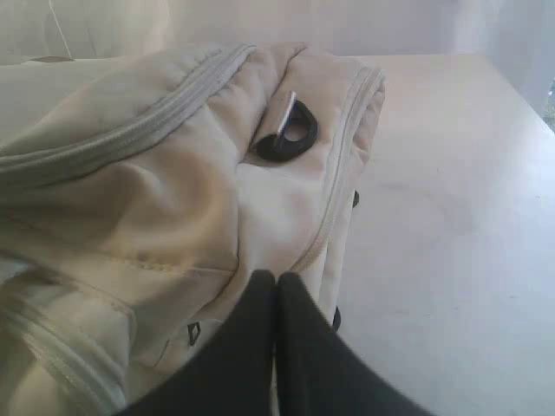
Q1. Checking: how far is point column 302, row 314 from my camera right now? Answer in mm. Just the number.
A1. 92

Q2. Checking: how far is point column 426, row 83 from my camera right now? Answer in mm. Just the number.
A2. 583

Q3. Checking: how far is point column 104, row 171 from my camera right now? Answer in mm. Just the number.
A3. 154

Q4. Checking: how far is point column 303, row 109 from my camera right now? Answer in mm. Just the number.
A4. 239

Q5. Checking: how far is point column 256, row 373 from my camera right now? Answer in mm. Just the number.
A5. 70

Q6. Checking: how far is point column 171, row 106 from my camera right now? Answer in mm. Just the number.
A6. 182

